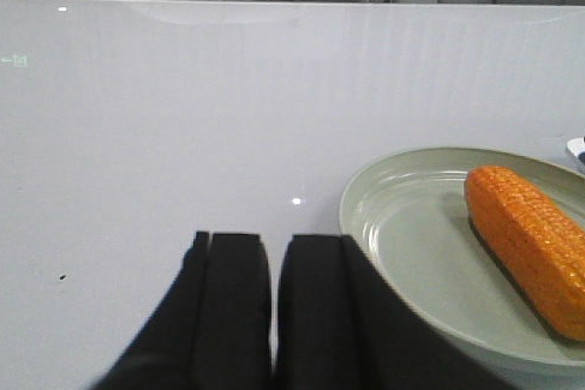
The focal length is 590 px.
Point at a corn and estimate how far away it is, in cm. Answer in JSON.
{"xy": [572, 281], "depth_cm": 29.6}
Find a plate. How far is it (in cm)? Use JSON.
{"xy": [404, 209], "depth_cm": 40.0}
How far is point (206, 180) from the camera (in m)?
0.44
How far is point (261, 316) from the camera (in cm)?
8.8
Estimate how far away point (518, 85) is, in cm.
61.4
